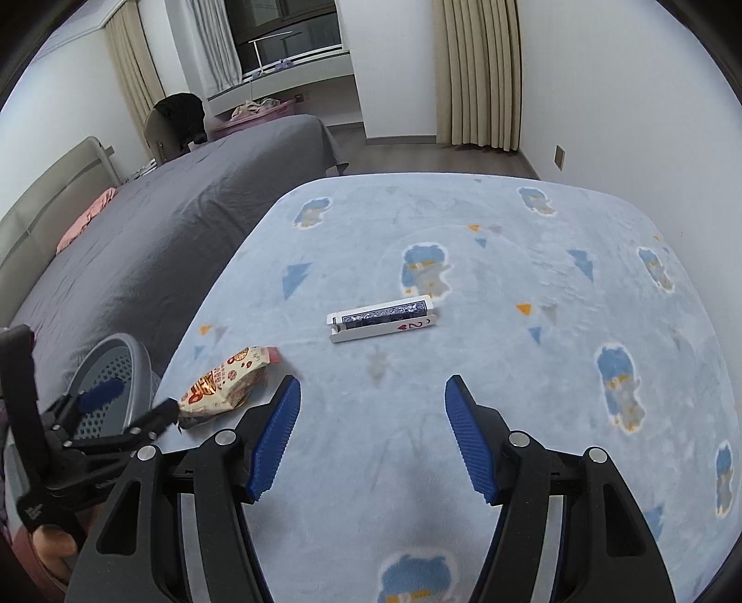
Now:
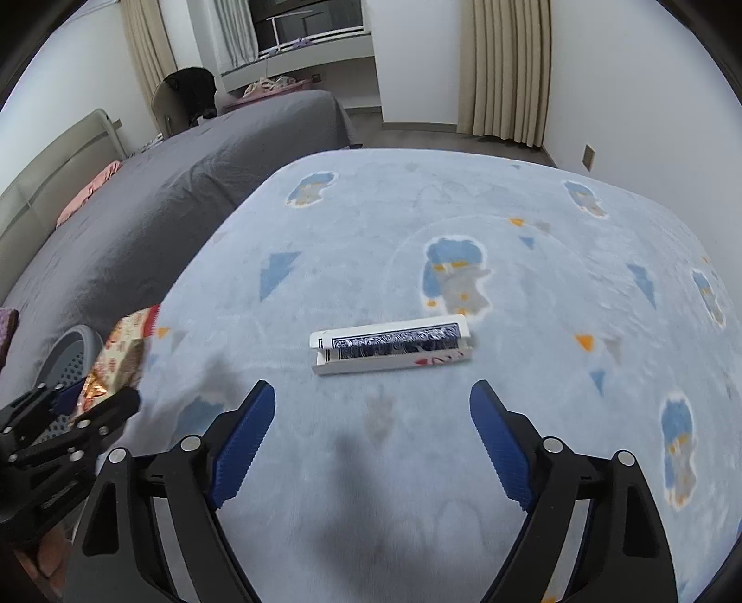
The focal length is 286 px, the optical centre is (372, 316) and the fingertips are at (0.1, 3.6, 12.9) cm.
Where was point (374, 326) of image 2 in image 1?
[369, 306]
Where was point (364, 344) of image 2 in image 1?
[363, 318]
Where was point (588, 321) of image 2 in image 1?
[528, 295]
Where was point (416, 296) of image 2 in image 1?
[398, 286]
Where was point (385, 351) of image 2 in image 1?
[377, 321]
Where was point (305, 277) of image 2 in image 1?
[317, 280]
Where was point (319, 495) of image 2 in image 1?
[339, 419]
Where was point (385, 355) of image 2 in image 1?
[378, 324]
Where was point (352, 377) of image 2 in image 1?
[357, 342]
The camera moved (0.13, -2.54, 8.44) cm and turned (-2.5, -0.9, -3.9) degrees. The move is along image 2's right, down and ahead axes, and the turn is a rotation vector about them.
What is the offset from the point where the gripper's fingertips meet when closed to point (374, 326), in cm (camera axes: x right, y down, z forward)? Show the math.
In image 1: (369, 306)
Lens distortion: small
Corrected for the turn = (369, 306) rotated by (2.5, 0.9, 3.9) degrees = (375, 293)
Disparity in y = 293 - 326 = -33 px
Pixels from centre = 293 - 316 = -23 px
Depth = (focal length * move down - pixels from centre * move ahead) / disparity = (286 * (-2.54) - (-23) * 8.44) / (-33) = (-726.44 - (-194.12)) / (-33) = -532.32 / (-33) = 16.1 cm
Right of the camera = (x - centre x) * depth / focal length = (374 - 372) * 16.1 / 286 = 0.1 cm
Down from the camera = (y - centre y) * depth / focal length = (326 - 316) * 16.1 / 286 = 0.6 cm
From the fingertips = (right, down, depth) - fingertips = (0.1, 0.6, 16.1) - (0.1, 3.6, 12.9) = (0.0, -3.0, 3.2) cm
Is that point where the fingertips would close? no
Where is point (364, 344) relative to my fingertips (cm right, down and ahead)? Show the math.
In image 1: (363, 318)
Lens distortion: small
Corrected for the turn = (363, 318) rotated by (2.5, 0.9, 3.9) degrees = (368, 305)
Disparity in y = 305 - 344 = -39 px
Pixels from centre = 305 - 316 = -11 px
Depth = (focal length * move down - pixels from centre * move ahead) / disparity = (286 * (-2.54) - (-11) * 8.44) / (-39) = (-726.44 - (-92.84)) / (-39) = -633.6 / (-39) = 16.2 cm
Right of the camera = (x - centre x) * depth / focal length = (364 - 372) * 16.2 / 286 = -0.5 cm
Down from the camera = (y - centre y) * depth / focal length = (344 - 316) * 16.2 / 286 = 1.6 cm
From the fingertips = (right, down, depth) - fingertips = (-0.5, 1.6, 16.2) - (0.1, 3.6, 12.9) = (-0.6, -2.0, 3.3) cm
Is that point where the fingertips would close? no
